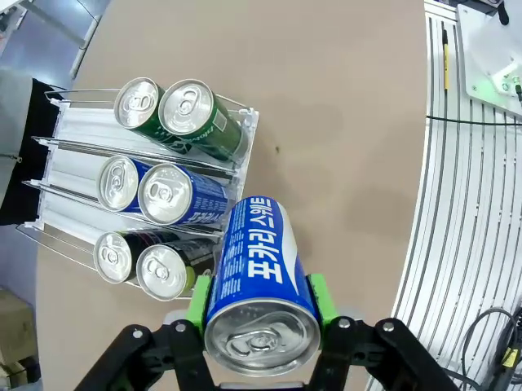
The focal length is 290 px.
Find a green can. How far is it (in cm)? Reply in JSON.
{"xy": [192, 113], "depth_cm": 23.8}
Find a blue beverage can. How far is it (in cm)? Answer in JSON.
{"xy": [262, 330], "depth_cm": 11.0}
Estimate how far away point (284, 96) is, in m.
0.372
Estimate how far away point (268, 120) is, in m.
0.373
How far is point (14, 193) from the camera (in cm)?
45.8
